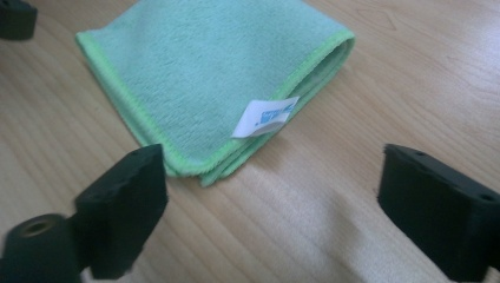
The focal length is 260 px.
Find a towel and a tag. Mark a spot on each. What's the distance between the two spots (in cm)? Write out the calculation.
Towel: pixel (190, 57), depth ≈ 14.5 cm
Tag: pixel (265, 114), depth ≈ 12.7 cm
Gap in the image plane ≈ 5.4 cm
Depth gap = 14.5 − 12.7 = 1.8 cm
Distance = √(gap in the image plane² + depth gap²) = √(5.4² + 1.8²) = 5.7 cm
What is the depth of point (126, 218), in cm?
6.6
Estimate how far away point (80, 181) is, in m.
0.136
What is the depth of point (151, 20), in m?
0.154
